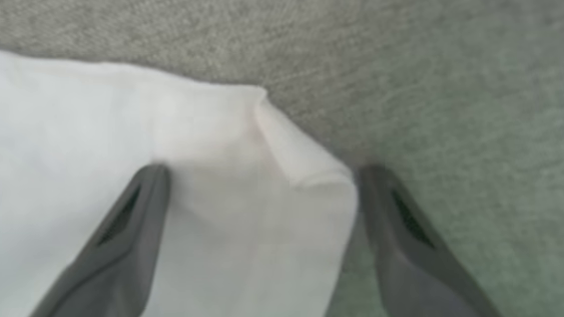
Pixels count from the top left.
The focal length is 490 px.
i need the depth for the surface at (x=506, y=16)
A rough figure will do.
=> 89 millimeters
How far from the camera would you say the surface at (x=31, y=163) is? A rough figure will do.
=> 98 millimeters
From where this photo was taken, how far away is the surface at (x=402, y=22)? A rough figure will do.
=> 91 millimeters
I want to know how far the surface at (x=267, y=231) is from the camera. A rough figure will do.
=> 99 millimeters
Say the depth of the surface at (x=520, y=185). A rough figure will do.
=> 93 millimeters
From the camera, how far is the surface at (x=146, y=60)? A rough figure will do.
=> 96 millimeters
